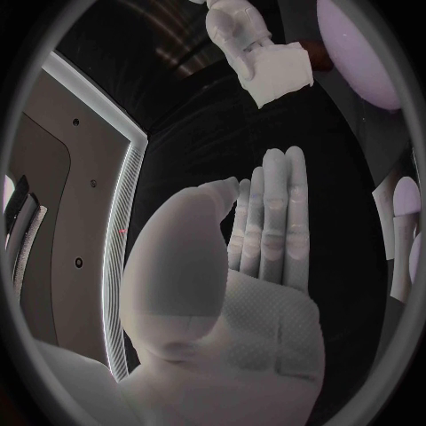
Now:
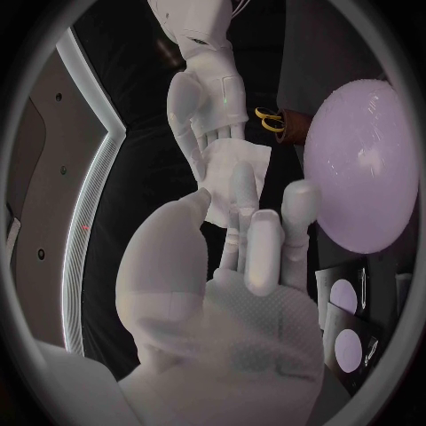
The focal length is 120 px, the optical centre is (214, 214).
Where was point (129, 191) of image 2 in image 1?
[159, 186]
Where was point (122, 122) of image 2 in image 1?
[142, 129]
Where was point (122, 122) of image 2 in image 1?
[141, 129]
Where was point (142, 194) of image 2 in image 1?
[173, 184]
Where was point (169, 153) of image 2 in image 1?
[193, 140]
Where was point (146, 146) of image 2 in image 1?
[170, 142]
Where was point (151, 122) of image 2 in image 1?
[169, 120]
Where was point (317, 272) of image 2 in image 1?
[374, 192]
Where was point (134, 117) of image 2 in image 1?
[152, 122]
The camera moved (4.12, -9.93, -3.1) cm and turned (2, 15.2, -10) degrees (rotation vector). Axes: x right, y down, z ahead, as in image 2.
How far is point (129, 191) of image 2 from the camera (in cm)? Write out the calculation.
Match in image 1: (159, 186)
Lens distortion: too large to triangulate
Depth by eye ~ 80.0 cm
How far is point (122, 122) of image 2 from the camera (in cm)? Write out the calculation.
Match in image 1: (141, 129)
Lens distortion: too large to triangulate
Depth by eye ~ 95.3 cm
